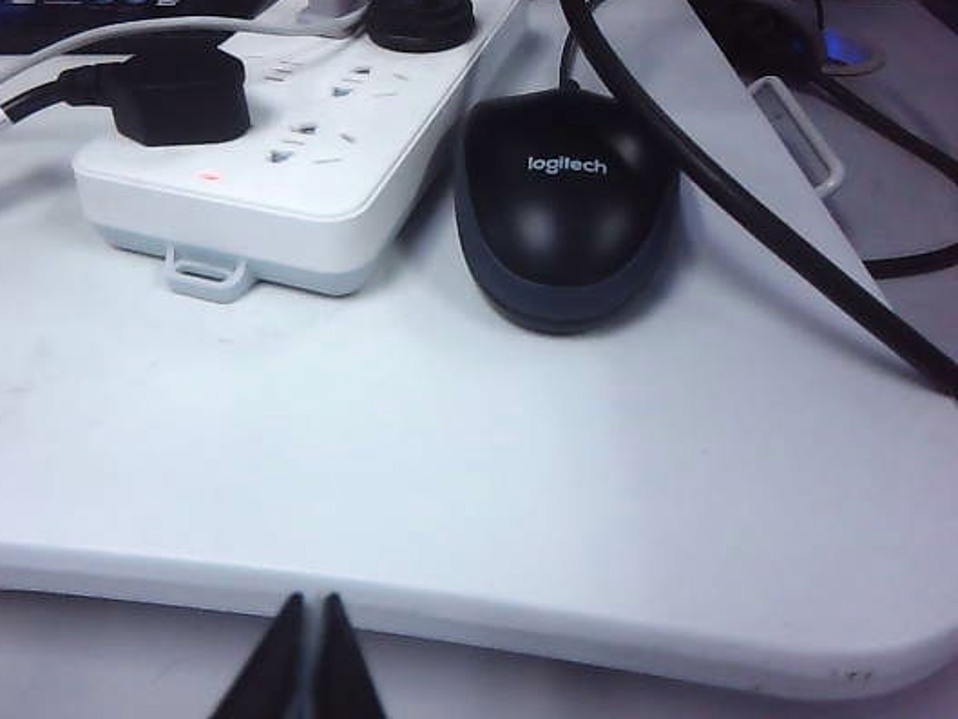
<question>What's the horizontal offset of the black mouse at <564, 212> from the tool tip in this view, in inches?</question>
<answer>1.9 in to the right</answer>
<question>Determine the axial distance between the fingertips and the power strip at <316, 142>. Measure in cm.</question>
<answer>~15.5 cm</answer>
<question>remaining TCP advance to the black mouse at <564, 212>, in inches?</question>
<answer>~4.6 in</answer>
